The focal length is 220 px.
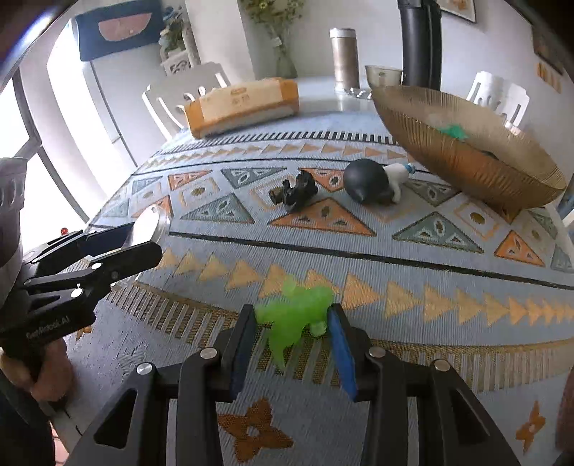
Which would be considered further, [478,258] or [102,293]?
[478,258]

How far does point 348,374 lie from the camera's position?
0.071 m

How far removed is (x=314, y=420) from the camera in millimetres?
90

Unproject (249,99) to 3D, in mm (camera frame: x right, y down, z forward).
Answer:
(-65, -255, 293)

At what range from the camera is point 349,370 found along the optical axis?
0.234 ft

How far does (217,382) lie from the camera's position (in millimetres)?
64

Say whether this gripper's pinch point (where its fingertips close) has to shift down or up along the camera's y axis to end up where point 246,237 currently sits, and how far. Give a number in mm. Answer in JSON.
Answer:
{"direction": "up", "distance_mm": 50}

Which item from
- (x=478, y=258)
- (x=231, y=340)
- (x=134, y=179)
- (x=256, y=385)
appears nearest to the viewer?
(x=231, y=340)

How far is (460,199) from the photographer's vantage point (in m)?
0.166

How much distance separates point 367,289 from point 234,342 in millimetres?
87

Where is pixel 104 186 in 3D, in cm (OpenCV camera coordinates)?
(-103.3, -38.3, 86.8)

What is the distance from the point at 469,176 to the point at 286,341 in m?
0.181

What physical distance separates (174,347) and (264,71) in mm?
995

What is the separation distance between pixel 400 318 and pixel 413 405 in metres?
0.053

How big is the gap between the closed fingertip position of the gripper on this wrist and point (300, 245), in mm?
53

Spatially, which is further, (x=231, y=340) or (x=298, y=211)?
(x=298, y=211)

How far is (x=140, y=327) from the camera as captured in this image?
0.443ft

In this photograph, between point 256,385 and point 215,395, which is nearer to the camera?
point 215,395

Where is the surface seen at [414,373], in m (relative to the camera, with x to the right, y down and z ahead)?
(0.047, 0.045, 0.065)

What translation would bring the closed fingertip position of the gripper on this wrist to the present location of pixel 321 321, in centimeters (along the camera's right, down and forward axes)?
(1.6, 0.0, -1.3)

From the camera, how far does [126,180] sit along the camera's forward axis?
0.313m

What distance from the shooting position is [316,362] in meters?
0.109

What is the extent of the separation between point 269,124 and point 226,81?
1.953 ft

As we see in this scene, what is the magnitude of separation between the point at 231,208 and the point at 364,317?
0.485 feet

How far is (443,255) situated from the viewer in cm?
13.5

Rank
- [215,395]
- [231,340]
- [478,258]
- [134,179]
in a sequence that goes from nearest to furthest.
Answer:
1. [215,395]
2. [231,340]
3. [478,258]
4. [134,179]

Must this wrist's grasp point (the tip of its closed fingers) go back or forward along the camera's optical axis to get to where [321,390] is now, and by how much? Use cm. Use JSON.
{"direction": "back", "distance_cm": 3.0}
